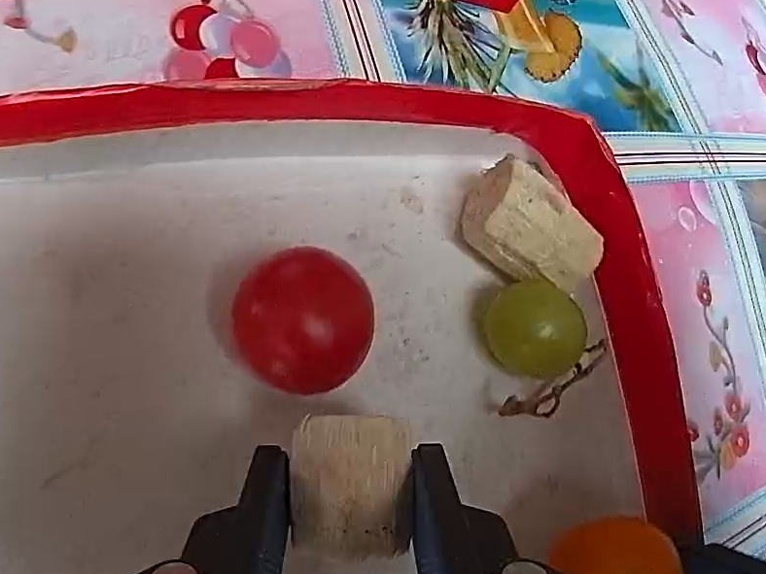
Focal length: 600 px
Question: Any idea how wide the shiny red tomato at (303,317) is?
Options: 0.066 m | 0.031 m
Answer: 0.031 m

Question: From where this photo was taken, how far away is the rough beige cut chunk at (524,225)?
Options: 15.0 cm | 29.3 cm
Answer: 15.0 cm

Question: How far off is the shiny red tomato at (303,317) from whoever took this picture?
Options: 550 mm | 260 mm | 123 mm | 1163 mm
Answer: 123 mm

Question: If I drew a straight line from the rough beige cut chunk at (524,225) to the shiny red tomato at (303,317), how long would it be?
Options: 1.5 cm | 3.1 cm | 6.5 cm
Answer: 6.5 cm

